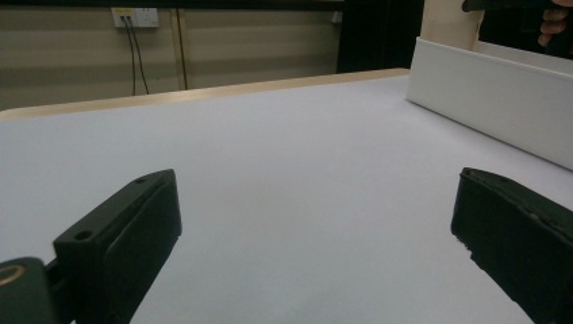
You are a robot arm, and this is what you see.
camera to the white sheet located at [270, 155] distance pls
Use inches.
12.1 inches
Estimate the camera's range to point [154, 42]. Use inches.
51.3 inches
camera-to-point [388, 18] minus camera-to-point [429, 124]? Use inches.
37.2 inches
If I'm looking through this camera, how far away is point [385, 110]? Use inches.
17.1 inches
Compute the depth of point [461, 254] in camera coordinates. Use inches.
8.4 inches
How far from the camera would you say point [512, 91] is? Use inches.
13.4 inches
